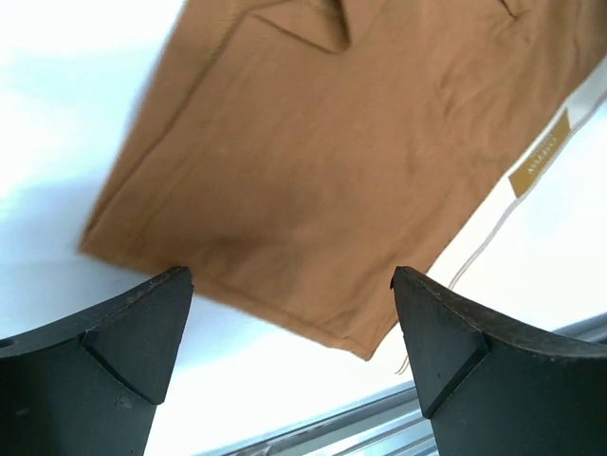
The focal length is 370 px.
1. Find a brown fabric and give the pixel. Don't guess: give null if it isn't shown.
[331, 161]
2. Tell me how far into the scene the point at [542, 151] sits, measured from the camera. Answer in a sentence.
The distance between the lens and the point at [542, 151] is 238 millimeters.
